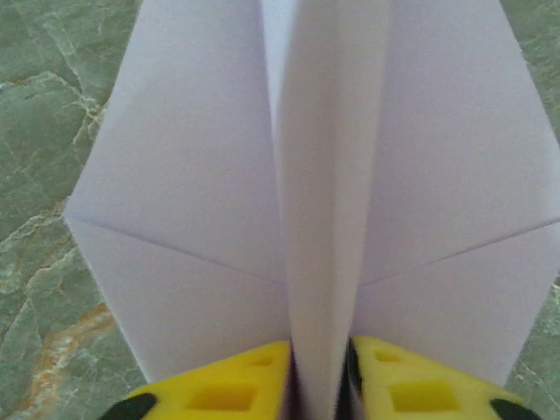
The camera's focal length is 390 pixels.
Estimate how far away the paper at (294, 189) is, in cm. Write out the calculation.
Physical span ≈ 12.0 cm
Edges: (90, 269), (536, 95)
Span in pixels = √((536 - 90)² + (269 - 95)²) = 479 px
Distance from the camera = focal length · physical span / span in pixels = 390 · 12.0 / 479 = 9.8 cm
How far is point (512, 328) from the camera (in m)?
0.096
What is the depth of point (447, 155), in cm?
9.7
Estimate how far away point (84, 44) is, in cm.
9.9
